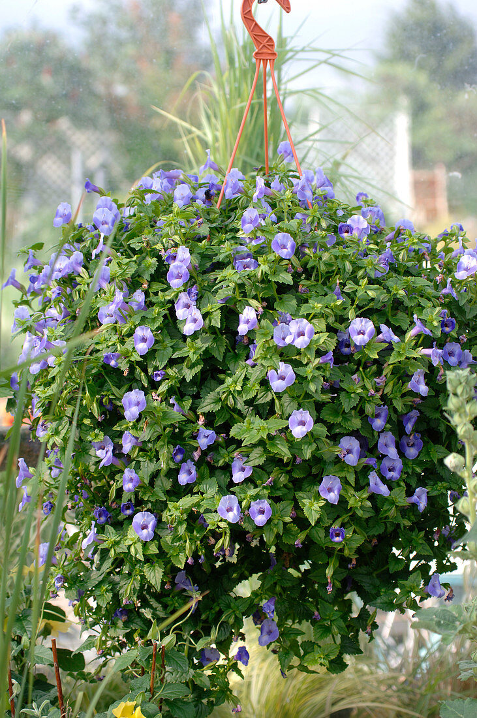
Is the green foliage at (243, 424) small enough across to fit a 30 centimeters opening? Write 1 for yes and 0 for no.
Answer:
0
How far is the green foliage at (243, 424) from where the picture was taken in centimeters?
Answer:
112.5
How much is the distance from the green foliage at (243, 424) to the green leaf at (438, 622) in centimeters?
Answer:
31.2
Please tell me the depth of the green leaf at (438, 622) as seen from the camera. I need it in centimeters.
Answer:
101.8
